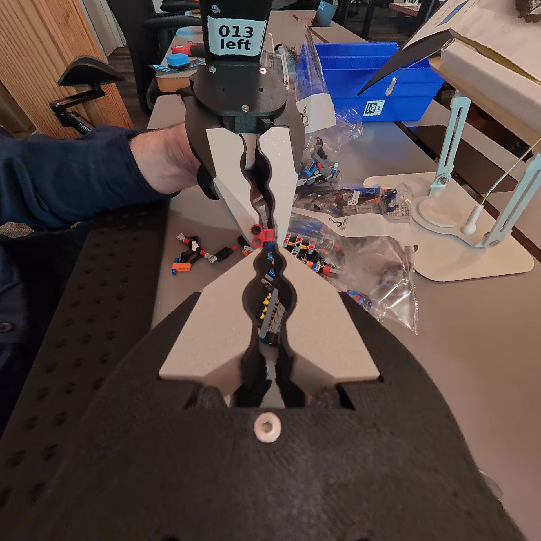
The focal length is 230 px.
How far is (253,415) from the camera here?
0.169 feet

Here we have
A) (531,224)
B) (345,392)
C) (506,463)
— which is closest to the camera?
(345,392)

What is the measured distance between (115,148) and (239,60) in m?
0.185

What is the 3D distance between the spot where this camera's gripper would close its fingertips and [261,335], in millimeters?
103

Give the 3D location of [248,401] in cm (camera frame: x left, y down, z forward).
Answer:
(2.0, 12.0, 20.8)

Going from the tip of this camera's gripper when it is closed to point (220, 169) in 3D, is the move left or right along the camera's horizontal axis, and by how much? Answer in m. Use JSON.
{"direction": "left", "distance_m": 0.036}

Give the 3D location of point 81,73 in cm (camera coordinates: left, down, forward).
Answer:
(37.9, -39.6, 45.6)

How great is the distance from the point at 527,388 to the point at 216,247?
0.366 metres

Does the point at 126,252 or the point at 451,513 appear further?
the point at 126,252

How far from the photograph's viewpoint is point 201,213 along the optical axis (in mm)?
354

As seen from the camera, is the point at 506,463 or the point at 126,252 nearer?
the point at 506,463

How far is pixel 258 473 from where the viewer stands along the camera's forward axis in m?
0.043

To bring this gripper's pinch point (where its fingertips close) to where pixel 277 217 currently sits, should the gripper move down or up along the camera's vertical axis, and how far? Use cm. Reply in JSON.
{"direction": "up", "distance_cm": 2.2}

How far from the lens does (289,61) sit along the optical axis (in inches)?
25.90

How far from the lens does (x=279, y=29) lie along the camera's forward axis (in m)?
1.035

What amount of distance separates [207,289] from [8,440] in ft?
0.745

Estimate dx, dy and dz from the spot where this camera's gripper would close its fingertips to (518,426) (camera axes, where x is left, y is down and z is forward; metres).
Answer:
(-0.218, 0.152, 0.048)

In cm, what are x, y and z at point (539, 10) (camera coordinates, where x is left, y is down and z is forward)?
(-23.5, -22.8, 19.8)

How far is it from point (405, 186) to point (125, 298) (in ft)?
1.354

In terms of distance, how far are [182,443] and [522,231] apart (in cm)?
50.2

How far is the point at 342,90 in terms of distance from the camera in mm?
484

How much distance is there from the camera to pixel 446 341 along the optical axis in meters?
0.244

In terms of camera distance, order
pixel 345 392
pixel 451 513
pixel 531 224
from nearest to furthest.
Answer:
1. pixel 451 513
2. pixel 345 392
3. pixel 531 224

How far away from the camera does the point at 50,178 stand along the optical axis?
0.910 ft

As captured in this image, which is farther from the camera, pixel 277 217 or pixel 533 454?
pixel 533 454

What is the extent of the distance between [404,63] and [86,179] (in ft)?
1.598

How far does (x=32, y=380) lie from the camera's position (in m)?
0.199
